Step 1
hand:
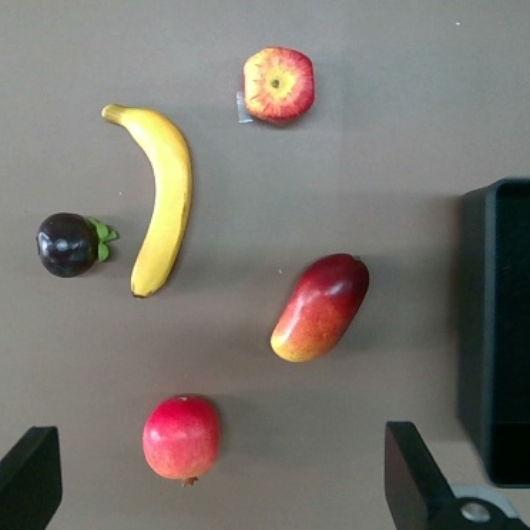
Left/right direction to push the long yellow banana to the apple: right.
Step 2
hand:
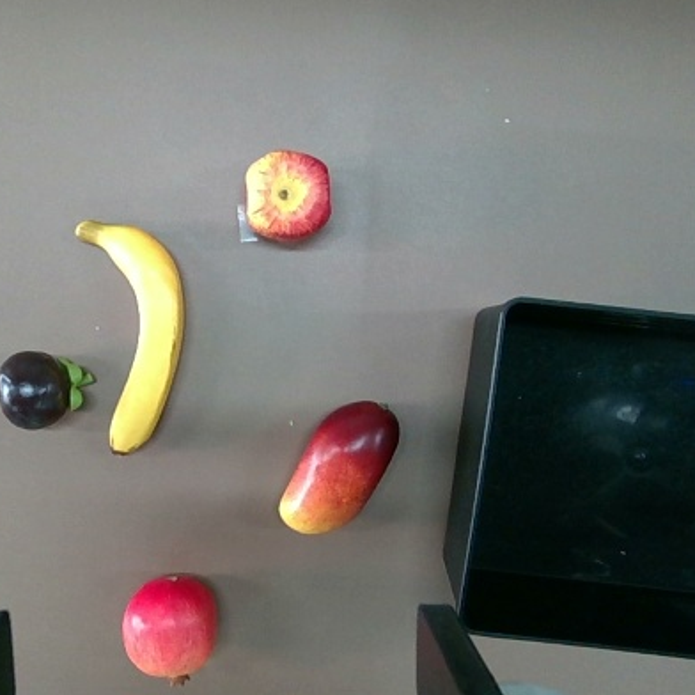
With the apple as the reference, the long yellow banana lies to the left in the picture.
